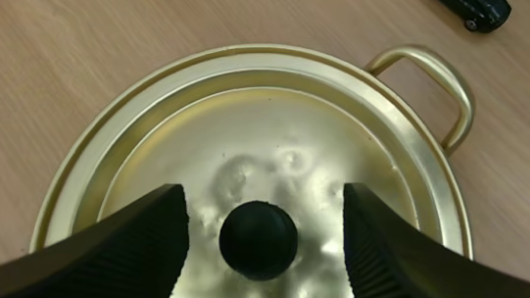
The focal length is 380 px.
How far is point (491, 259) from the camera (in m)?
0.224
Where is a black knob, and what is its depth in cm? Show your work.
Position in the image: (258, 231)
Endpoints: (224, 223), (293, 257)
Size in pixels = √((293 - 224)² + (257 - 223)²) = 77 px
Actual size ≈ 2.7 cm
Depth = focal length · actual size / size in pixels = 380 · 2.7 / 77 = 13.3 cm
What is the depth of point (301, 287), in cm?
14.3
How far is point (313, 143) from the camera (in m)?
0.171
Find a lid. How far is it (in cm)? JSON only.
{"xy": [273, 124], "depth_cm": 17.4}
